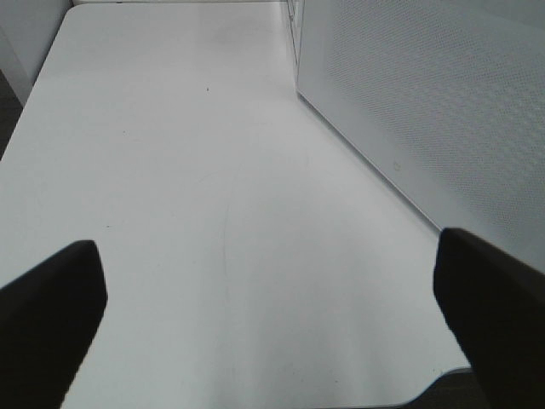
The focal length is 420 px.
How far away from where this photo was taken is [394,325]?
0.357 m

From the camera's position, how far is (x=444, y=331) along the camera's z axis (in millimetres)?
354

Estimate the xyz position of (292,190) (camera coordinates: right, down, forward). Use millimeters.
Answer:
(23, 5, 445)

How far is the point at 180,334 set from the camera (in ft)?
1.151

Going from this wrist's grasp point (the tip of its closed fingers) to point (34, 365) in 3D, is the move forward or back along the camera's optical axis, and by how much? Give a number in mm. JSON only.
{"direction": "back", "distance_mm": 34}

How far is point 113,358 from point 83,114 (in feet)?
0.997

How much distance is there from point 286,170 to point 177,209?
0.124 m

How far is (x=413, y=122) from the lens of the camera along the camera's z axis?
14.59 inches

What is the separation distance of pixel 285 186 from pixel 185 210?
4.26 inches

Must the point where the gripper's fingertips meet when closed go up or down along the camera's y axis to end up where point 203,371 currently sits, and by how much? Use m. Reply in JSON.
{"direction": "down", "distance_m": 0.115}

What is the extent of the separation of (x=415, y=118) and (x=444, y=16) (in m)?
0.090

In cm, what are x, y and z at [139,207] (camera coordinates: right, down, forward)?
(-13.4, 2.2, 43.0)

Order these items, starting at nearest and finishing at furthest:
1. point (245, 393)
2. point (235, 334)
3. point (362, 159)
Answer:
1. point (245, 393)
2. point (235, 334)
3. point (362, 159)

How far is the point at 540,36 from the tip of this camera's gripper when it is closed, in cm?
23.5

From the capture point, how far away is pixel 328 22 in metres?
0.428

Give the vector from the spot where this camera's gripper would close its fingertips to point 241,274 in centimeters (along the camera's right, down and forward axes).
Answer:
(-2.7, 5.0, 26.4)

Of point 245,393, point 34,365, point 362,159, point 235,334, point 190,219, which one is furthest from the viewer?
point 362,159

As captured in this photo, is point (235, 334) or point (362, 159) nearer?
point (235, 334)

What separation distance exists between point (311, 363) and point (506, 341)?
26.6cm

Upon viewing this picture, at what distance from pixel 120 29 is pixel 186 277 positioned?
42.7 cm

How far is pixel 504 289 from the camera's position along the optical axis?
0.306ft

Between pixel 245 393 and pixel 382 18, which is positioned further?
pixel 382 18

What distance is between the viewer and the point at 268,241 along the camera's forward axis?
40.6cm

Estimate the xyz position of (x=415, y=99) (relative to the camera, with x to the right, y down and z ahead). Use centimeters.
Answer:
(12.2, -7.3, 35.8)

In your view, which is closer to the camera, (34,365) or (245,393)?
(34,365)

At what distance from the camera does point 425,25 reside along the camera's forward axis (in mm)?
319

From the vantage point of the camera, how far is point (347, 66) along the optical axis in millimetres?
424
